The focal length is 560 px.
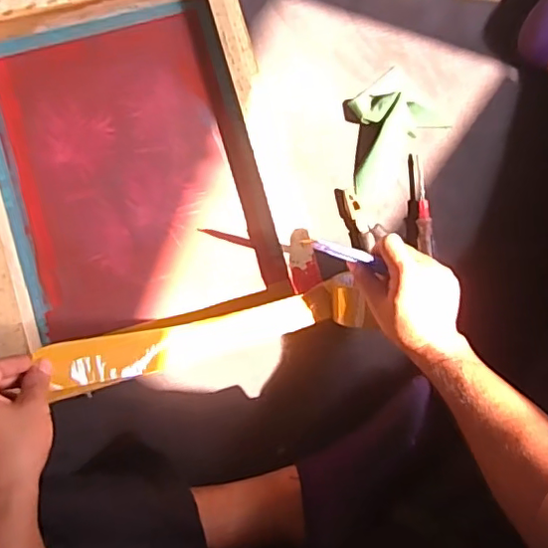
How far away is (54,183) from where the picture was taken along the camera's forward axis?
27.09 inches

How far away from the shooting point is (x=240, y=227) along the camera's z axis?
0.695 metres

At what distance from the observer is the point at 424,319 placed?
542 millimetres

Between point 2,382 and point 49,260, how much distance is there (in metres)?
0.197

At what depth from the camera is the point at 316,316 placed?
25.33 inches

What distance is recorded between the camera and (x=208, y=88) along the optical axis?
709 mm

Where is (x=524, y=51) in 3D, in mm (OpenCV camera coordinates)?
(313, -277, 697)

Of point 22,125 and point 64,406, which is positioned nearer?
point 64,406

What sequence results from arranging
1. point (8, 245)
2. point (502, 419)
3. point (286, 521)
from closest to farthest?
1. point (502, 419)
2. point (286, 521)
3. point (8, 245)

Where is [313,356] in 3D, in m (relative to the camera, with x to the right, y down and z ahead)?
(0.048, 0.100, 0.667)

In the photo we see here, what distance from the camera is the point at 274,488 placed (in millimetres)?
598

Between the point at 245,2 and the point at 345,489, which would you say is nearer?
the point at 345,489

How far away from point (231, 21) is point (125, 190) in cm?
23.5

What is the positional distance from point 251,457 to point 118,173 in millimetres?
374

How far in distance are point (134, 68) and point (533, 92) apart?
0.493 m

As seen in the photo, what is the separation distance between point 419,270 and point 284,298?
0.184 meters

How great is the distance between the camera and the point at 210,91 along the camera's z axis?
70.8 centimetres

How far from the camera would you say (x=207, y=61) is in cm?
71.1

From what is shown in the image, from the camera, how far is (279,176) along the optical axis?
0.673m

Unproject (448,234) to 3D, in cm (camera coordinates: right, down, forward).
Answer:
(21.3, -4.8, 67.3)

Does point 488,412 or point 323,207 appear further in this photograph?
point 323,207

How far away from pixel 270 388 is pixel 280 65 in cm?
39.1

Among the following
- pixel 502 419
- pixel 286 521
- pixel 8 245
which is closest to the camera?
pixel 502 419
